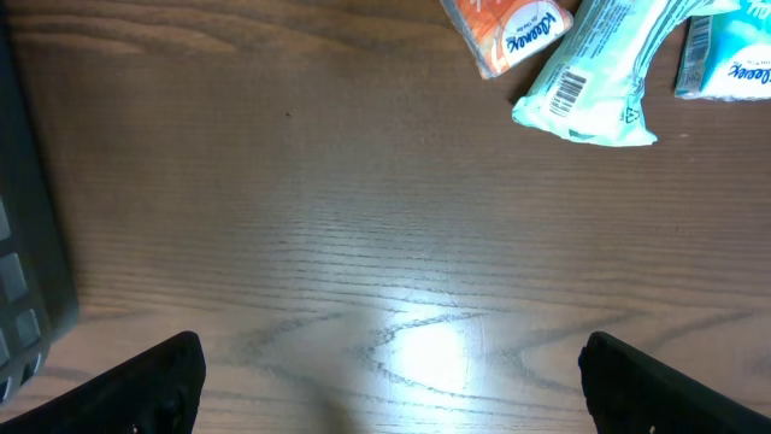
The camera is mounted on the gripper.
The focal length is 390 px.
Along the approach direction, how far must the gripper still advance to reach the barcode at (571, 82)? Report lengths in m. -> 0.157 m
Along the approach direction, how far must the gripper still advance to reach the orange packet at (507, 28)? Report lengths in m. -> 0.161 m
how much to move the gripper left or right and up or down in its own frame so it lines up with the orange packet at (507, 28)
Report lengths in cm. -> right by 6.4 cm / up by 7.2 cm
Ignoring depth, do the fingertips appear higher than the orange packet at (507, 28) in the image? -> no
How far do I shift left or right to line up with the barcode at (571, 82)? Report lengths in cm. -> right by 10.2 cm
